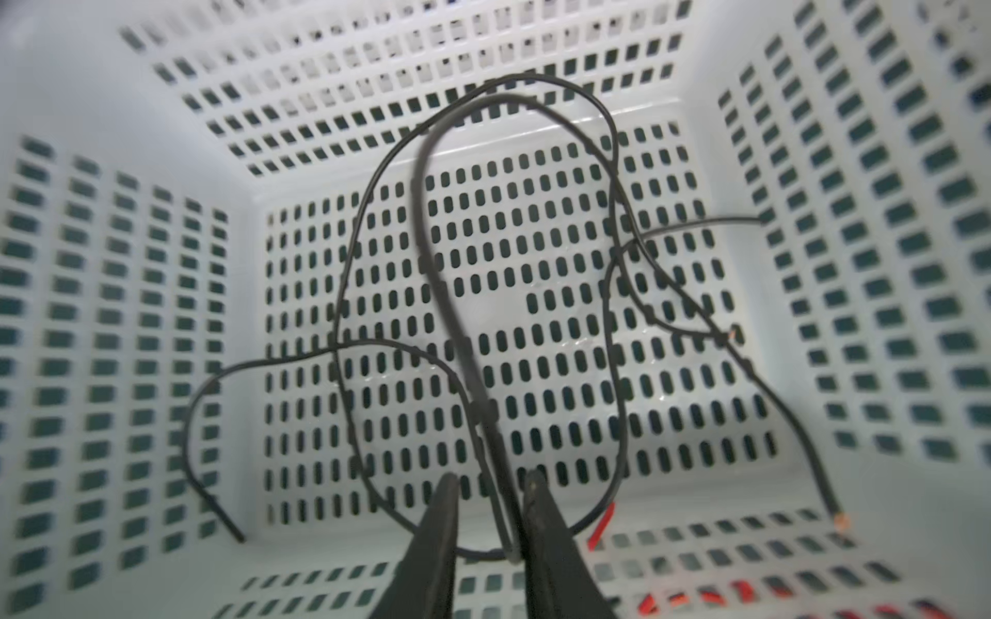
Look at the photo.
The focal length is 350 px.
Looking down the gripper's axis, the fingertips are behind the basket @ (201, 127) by 0.136 metres.
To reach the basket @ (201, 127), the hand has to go left.
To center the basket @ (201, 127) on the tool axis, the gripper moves 0.145 metres left and 0.081 metres up.
